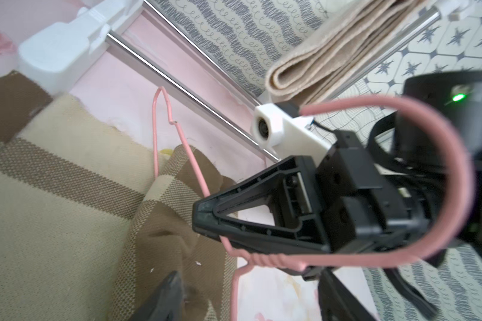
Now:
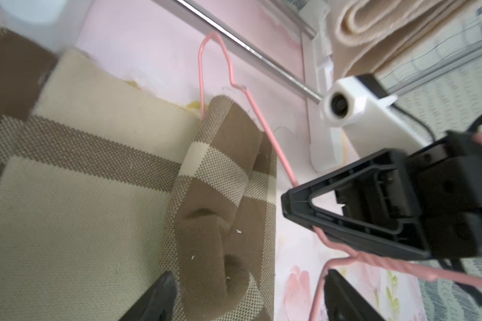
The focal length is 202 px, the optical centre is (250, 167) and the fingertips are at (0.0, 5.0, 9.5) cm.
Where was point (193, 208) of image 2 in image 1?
[155, 228]
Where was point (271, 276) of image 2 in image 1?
[232, 314]
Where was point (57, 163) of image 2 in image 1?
[28, 180]
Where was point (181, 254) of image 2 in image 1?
[140, 268]
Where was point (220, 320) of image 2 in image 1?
out of view
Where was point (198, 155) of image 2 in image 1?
[163, 184]
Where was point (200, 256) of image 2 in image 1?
[159, 269]
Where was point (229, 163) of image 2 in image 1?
[194, 195]
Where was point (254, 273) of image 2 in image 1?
[214, 304]
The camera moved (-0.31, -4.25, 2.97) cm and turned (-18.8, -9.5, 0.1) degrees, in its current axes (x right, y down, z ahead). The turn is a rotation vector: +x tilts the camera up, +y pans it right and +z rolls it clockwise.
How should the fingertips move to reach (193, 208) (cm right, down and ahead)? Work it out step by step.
In image 1: (155, 228)
Lens distortion: small
With the camera's turn undone = (155, 228) rotated by (18.8, 9.5, -0.1) degrees = (196, 158)
Disparity in y = 158 - 208 = -50 px
Pixels from centre = 158 - 167 = -9 px
Depth = (focal length · move down - pixels from centre · move ahead) / disparity = (202 · (-4.25) - (-9) · 2.97) / (-50) = (-858.5 - (-26.73)) / (-50) = -831.77 / (-50) = 16.6 cm
Right of the camera ≈ -4.7 cm
Down from the camera ≈ 3.1 cm
From the fingertips = (right, down, depth) - fingertips = (-4.7, 3.1, 16.6) - (0.0, 5.0, 9.5) = (-4.7, -1.9, 7.1) cm
Between the fingers? no
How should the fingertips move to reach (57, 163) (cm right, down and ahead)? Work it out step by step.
In image 1: (28, 180)
Lens distortion: small
With the camera's turn undone = (28, 180) rotated by (18.8, 9.5, -0.1) degrees = (86, 116)
Disparity in y = 116 - 163 = -47 px
Pixels from centre = 116 - 167 = -51 px
Depth = (focal length · move down - pixels from centre · move ahead) / disparity = (202 · (-4.25) - (-51) · 2.97) / (-47) = (-858.5 - (-151.47)) / (-47) = -707.03 / (-47) = 15.0 cm
Right of the camera = (x - centre x) · depth / focal length = (57 - 250) · 15.0 / 202 = -14.3 cm
Down from the camera = (y - centre y) · depth / focal length = (163 - 167) · 15.0 / 202 = -0.3 cm
From the fingertips = (right, down, depth) - fingertips = (-14.3, -0.3, 15.0) - (0.0, 5.0, 9.5) = (-14.3, -5.3, 5.5) cm
Between the fingers? no
